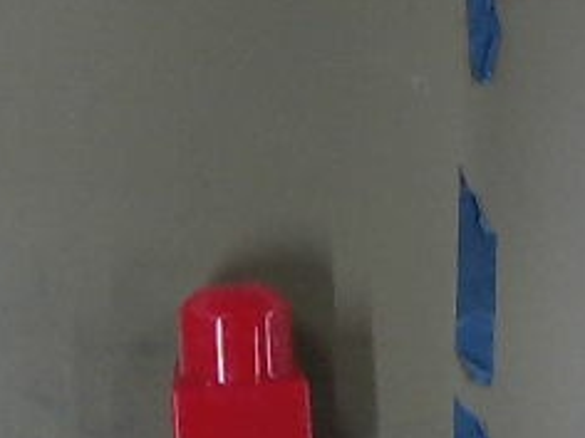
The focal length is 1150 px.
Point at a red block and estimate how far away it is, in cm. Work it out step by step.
Location: (239, 389)
Endpoints: (175, 421), (308, 413)
Size in pixels = sqrt((308 - 175)^2 + (421 - 413)^2) = 133 px
Physical size: about 3.0 cm
Depth = focal length * physical size / size in pixels = 1150 * 3.0 / 133 = 25.9 cm
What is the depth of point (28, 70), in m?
0.28
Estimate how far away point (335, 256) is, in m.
0.29
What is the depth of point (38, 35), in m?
0.28
